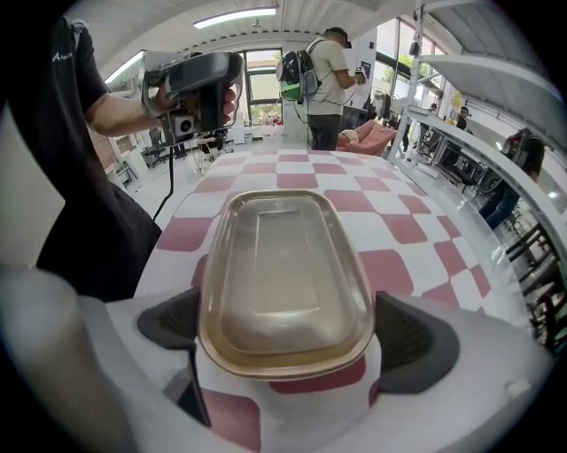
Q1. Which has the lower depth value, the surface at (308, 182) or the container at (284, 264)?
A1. the container at (284, 264)

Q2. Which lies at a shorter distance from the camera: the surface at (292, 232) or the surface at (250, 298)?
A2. the surface at (250, 298)

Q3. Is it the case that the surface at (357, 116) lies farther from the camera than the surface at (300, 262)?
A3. yes

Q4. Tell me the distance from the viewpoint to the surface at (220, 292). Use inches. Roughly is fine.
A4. 4 inches

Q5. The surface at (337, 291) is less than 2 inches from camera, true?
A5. no

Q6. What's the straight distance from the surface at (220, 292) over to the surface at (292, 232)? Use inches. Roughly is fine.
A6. 3 inches

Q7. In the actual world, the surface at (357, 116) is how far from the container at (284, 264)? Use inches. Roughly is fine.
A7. 191 inches

